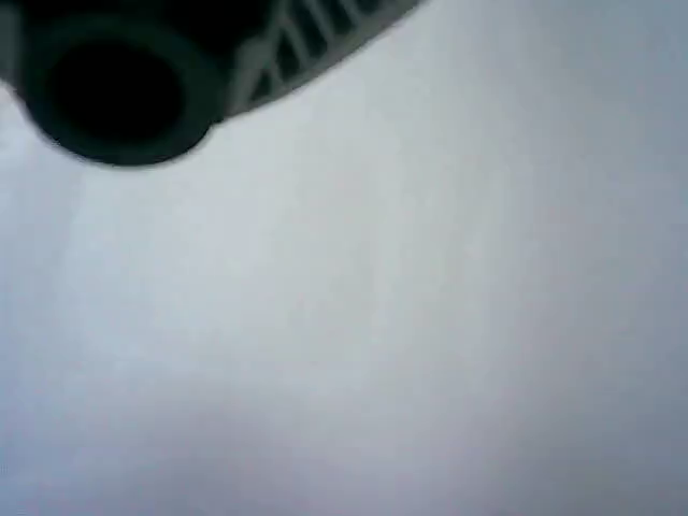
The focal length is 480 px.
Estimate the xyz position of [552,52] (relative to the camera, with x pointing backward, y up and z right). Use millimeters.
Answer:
(-173, 73, 70)

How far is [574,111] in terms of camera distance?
18.1 cm

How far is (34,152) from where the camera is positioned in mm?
191

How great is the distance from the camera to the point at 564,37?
0.171m

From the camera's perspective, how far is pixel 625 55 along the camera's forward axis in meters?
0.173

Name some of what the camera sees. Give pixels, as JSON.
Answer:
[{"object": "black sleeve", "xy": [113, 97]}]

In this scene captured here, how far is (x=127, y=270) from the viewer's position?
208 mm

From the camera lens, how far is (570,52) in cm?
17.3

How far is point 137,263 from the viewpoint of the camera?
0.207m

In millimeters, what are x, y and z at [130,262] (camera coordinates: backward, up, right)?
(-207, -2, -96)

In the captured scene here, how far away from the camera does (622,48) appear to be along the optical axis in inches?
6.80
